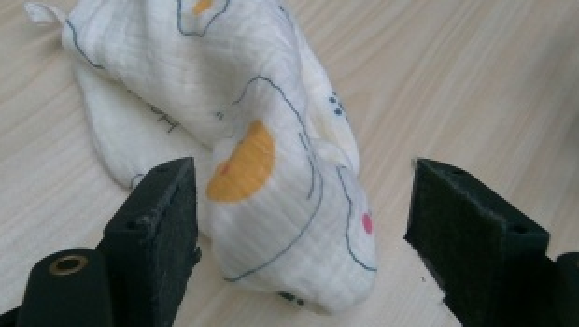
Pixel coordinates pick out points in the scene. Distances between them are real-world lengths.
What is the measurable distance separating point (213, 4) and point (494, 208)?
0.136 metres

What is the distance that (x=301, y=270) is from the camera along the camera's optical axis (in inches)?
5.58

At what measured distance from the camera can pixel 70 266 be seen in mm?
67

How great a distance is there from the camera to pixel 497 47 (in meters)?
0.290

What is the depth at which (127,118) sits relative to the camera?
0.627ft

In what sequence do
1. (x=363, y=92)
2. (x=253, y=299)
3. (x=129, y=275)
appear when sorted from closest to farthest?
1. (x=129, y=275)
2. (x=253, y=299)
3. (x=363, y=92)

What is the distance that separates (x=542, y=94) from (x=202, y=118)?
23.7cm

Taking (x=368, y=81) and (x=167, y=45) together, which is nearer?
(x=167, y=45)

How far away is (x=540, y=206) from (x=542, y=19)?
0.506ft

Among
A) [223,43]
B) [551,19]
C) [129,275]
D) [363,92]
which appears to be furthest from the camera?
[551,19]

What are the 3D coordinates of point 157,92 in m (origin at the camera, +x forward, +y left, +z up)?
(0.177, 0.059, 0.031)

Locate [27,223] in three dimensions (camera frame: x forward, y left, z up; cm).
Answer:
(17.0, 11.4, -2.6)

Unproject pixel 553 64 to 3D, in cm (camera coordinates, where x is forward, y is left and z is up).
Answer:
(29.9, -18.9, 7.1)

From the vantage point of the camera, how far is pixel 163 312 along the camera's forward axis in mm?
75

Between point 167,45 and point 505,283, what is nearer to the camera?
point 505,283

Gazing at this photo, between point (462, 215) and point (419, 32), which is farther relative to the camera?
point (419, 32)

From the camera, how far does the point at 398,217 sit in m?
0.220

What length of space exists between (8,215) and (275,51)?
13.5 centimetres

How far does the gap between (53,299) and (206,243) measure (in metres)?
0.131

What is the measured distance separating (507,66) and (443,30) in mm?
50

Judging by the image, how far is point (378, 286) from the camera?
203mm

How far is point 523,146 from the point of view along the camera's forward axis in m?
0.263

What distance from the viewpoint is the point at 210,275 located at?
0.183m
